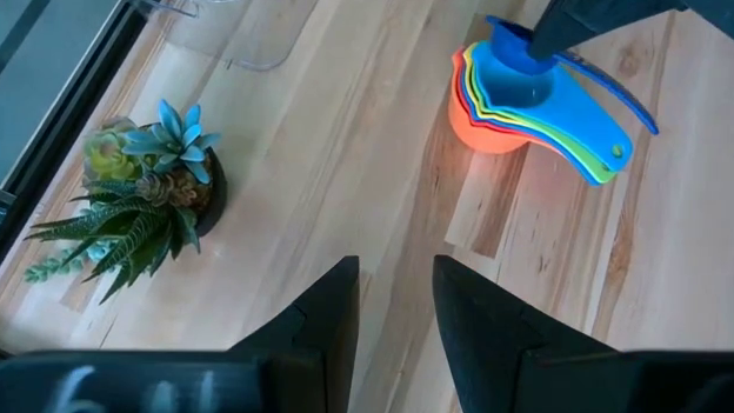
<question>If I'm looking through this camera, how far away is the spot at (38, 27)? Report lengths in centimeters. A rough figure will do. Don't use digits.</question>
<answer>One hundred fifty centimetres.</answer>
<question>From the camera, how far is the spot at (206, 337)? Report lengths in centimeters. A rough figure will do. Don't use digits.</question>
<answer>Thirty-two centimetres.</answer>
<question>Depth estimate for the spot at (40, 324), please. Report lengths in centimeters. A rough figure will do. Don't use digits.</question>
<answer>Thirty-two centimetres.</answer>
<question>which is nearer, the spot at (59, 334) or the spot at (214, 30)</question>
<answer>The spot at (59, 334).</answer>
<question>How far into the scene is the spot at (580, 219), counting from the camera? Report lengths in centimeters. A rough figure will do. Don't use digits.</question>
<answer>Thirty-two centimetres.</answer>
